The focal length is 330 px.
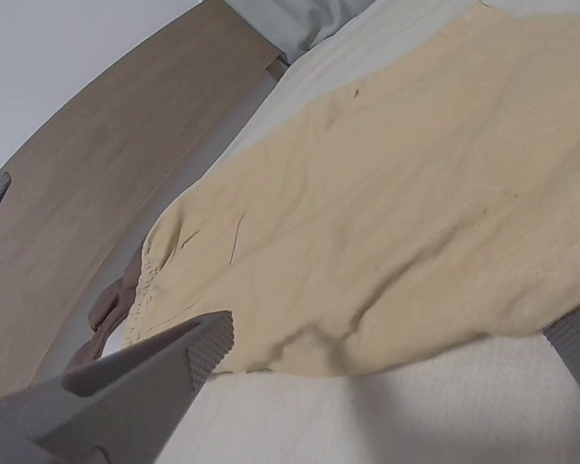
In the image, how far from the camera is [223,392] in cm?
20.9

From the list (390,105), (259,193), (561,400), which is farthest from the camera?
(259,193)

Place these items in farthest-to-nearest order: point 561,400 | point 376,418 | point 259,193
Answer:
point 259,193 → point 376,418 → point 561,400

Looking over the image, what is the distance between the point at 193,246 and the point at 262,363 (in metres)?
0.214

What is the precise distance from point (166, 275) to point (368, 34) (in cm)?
54.2

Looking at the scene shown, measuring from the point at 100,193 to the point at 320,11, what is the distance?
972 mm

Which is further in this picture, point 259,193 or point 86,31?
point 86,31

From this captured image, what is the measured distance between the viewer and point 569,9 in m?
0.122

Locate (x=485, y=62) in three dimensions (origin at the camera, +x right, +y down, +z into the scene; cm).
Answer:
(10.3, -9.0, 14.5)

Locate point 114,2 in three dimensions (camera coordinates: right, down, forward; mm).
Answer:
(-738, -813, 1082)

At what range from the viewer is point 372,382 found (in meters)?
0.118

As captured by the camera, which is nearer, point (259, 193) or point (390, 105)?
point (390, 105)

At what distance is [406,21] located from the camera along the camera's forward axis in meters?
0.410

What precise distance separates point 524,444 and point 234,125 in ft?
4.117

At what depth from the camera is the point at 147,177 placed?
1.042 m

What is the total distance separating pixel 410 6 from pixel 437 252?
0.545 meters

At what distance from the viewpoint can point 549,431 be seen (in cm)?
6.2

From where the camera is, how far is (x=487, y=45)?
0.152m

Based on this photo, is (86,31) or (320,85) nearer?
(320,85)

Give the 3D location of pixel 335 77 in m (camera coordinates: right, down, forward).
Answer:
(0.068, -0.251, 0.513)

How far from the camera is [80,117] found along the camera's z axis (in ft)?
3.171

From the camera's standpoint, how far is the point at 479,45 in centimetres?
16.1

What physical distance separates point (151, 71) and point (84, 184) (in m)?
0.444
